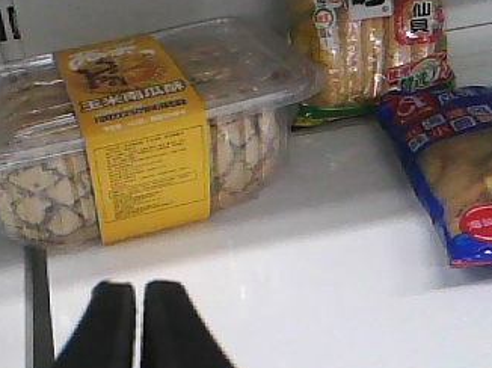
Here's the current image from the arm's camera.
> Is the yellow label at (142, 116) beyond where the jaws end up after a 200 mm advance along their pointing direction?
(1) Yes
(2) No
(1) Yes
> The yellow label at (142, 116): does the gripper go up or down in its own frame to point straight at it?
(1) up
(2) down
(2) down
